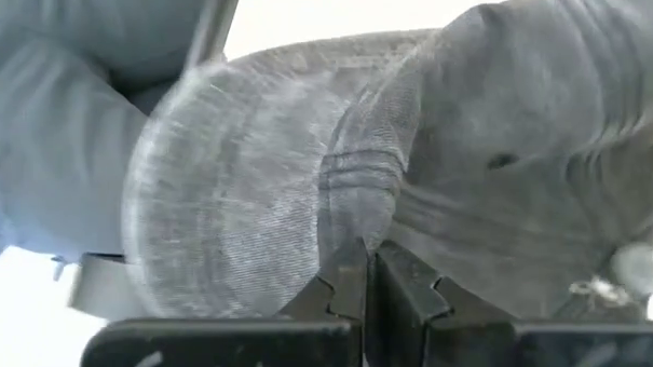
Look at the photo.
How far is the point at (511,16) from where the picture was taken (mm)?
I'd estimate 142 millimetres.
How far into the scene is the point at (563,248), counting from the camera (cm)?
It's 16.0 centimetres away.
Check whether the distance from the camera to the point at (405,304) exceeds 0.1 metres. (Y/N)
N.
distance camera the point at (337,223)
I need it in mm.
Close to 118 millimetres.
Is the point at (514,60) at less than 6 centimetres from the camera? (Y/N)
N.
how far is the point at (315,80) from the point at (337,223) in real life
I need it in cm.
Roughly 6.5 centimetres.
